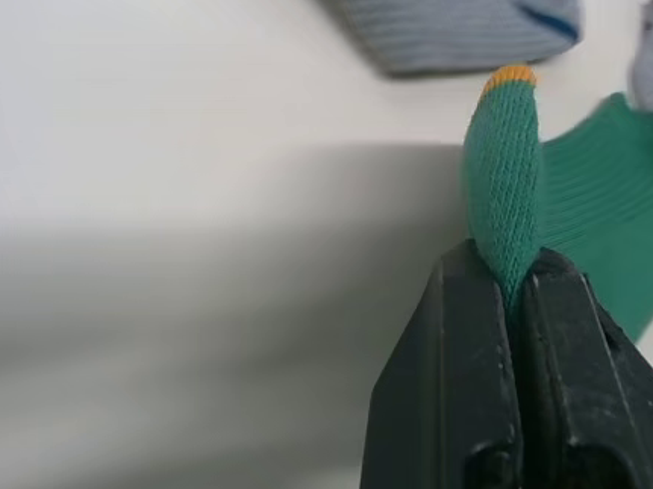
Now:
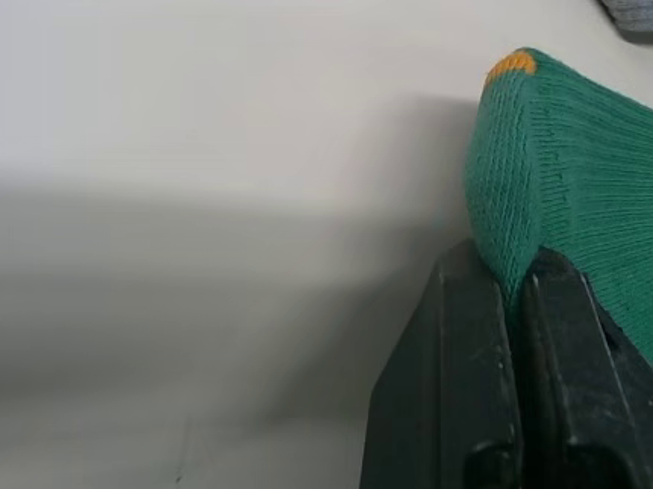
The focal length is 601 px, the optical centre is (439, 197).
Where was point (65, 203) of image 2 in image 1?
out of view
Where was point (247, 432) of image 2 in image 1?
out of view
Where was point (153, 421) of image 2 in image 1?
out of view
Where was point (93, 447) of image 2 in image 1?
out of view
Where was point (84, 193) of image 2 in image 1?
out of view
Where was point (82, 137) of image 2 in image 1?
out of view
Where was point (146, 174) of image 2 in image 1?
out of view
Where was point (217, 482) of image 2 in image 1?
out of view
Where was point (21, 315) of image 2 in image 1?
out of view
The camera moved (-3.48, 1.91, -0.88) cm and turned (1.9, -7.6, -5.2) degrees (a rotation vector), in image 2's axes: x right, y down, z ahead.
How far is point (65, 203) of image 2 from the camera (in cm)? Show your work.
Same point in image 1: out of view, so can't triangulate
Depth ≈ 8.8 cm
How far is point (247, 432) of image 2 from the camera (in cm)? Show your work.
Same point in image 1: out of view, so can't triangulate
Depth ≈ 9.0 cm
